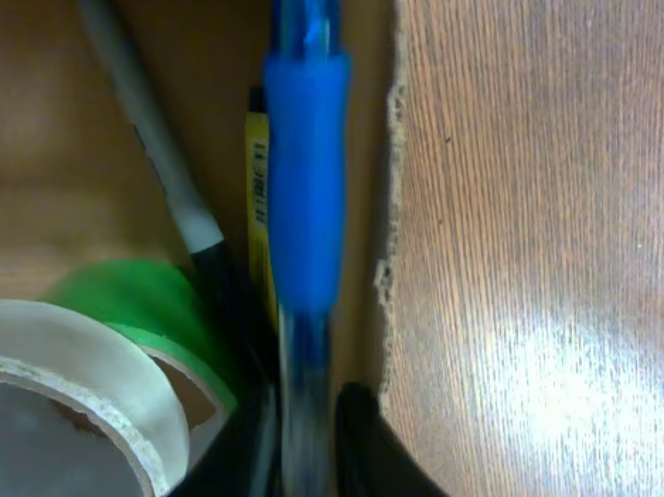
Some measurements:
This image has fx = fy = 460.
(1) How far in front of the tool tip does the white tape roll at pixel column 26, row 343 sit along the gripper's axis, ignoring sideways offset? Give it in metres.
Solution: 0.015 m.
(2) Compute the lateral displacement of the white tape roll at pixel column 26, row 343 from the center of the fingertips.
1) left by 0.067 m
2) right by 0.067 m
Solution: 1
